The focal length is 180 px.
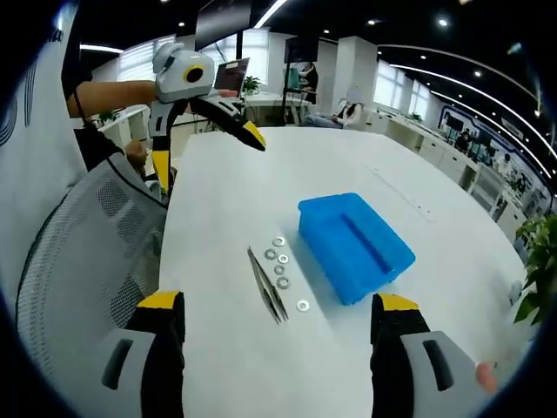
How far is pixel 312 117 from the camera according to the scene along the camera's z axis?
2.13 metres

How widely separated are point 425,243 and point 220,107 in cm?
44.3

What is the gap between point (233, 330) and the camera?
0.17m

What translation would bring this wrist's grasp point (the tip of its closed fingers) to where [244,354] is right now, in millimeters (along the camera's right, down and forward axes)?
(-43, 92, 28)

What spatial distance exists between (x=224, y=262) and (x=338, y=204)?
0.691 feet

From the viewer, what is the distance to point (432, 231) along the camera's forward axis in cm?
33.0

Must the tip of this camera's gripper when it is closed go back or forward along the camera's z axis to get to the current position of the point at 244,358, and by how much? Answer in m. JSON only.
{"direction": "forward", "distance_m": 0.024}

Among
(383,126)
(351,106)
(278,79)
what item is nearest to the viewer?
(351,106)

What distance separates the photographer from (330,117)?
219.3 cm

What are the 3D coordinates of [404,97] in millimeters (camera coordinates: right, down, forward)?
(3891, -3655, 3941)

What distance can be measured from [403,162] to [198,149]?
83.4 centimetres

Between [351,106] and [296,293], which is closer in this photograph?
[296,293]

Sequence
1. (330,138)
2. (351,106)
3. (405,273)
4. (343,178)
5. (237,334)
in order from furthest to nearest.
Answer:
(351,106) → (330,138) → (343,178) → (405,273) → (237,334)

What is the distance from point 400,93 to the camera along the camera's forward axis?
387.2cm

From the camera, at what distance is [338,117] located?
2.13m

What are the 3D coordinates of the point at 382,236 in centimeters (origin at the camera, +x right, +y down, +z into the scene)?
(16.3, 3.7, 26.1)

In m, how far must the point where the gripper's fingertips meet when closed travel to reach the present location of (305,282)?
0.12

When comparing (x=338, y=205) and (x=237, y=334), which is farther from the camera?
(x=338, y=205)

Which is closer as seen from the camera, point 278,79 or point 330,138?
point 330,138

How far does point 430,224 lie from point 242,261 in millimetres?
443

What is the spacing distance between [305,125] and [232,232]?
221.1cm

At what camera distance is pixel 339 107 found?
2.24 meters

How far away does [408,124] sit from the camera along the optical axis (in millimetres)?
2346

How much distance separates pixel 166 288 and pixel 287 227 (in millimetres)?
215

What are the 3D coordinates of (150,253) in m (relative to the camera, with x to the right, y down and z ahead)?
(-0.231, 0.072, 0.261)

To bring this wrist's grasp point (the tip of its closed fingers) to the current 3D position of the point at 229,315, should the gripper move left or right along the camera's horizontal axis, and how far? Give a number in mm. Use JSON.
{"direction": "left", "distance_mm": 65}

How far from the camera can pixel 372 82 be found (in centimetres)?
327.5
